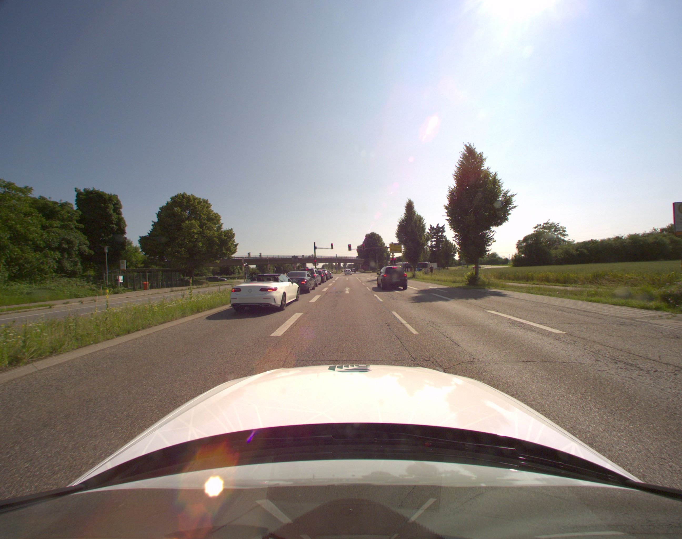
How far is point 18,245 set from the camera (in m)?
21.9

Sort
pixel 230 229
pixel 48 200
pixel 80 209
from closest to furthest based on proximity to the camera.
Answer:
pixel 48 200 → pixel 80 209 → pixel 230 229

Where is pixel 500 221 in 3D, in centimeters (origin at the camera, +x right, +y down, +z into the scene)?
(1187, -349, 1962)

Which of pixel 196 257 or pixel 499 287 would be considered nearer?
pixel 499 287

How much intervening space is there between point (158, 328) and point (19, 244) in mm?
28107

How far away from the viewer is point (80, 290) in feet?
74.6

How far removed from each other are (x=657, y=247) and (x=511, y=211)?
63347mm

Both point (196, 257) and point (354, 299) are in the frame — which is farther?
point (196, 257)

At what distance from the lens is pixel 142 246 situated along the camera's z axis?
35641mm

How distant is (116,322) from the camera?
649 cm

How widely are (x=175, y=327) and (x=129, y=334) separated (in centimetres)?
113

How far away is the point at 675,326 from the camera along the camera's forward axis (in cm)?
645

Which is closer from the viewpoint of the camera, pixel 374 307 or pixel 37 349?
pixel 37 349

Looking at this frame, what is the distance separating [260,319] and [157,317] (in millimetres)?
2797

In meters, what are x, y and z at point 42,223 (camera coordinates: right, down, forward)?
(-26.27, -3.77, 22.12)

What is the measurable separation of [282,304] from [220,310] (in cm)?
245

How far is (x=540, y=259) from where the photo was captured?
60101 millimetres

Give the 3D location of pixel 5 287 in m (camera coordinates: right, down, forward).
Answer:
(-25.19, 1.40, 18.88)

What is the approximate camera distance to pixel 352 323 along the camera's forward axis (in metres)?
7.03

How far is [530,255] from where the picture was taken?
60310 mm

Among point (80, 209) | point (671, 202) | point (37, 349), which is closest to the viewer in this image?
point (37, 349)

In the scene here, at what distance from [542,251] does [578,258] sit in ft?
21.6

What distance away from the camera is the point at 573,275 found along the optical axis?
59.5ft
